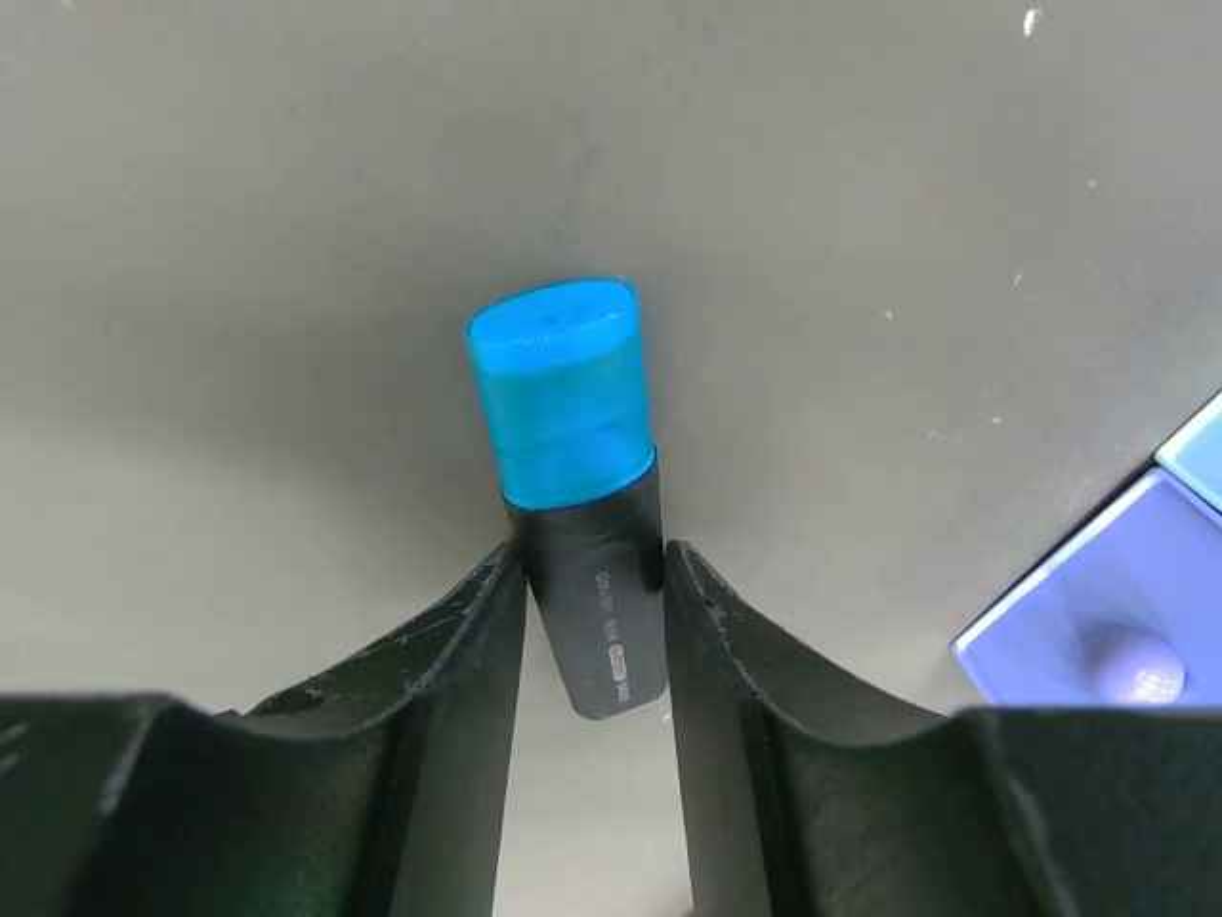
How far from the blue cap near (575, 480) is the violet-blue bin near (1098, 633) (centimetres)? About 14.5 centimetres.
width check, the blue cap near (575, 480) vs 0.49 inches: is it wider yes
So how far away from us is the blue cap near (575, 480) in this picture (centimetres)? It's 12.1 centimetres away.
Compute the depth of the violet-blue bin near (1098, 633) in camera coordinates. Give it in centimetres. Maybe 18.2 centimetres.
